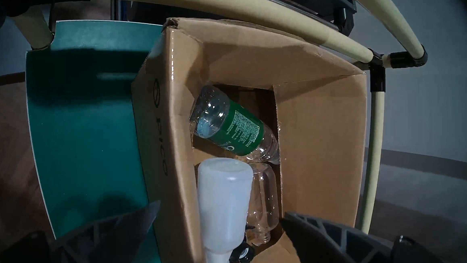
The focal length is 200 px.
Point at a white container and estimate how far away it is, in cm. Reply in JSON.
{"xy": [225, 179], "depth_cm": 22.7}
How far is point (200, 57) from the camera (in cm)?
12.2
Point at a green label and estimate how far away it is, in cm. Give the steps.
Pixel: (239, 135)
Opposite edges: (229, 150), (250, 112)
Apparent span = sqrt((250 - 229)^2 + (150 - 112)^2) = 43 px
Physical span: about 5.6 cm
Depth = focal length * physical span / apparent span = 200 * 5.6 / 43 = 26.0 cm
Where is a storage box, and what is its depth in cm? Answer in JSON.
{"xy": [305, 91], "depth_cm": 25.4}
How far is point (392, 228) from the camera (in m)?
1.450
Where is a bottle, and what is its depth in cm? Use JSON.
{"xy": [219, 121], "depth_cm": 22.4}
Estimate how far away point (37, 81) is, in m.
0.177
